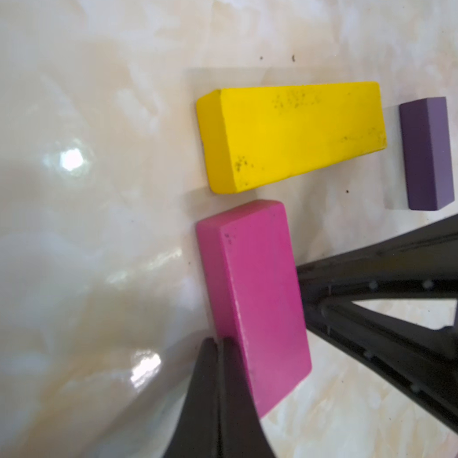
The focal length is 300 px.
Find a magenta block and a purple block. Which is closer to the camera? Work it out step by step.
Magenta block: pixel (244, 237), depth ≈ 8.9 cm
Purple block: pixel (423, 116), depth ≈ 16.7 cm
Depths: 8.9 < 16.7
Answer: magenta block
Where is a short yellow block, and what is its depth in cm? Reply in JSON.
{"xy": [274, 133], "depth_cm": 9.7}
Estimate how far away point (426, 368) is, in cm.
10.2
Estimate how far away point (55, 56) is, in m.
0.076
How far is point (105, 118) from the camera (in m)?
0.082
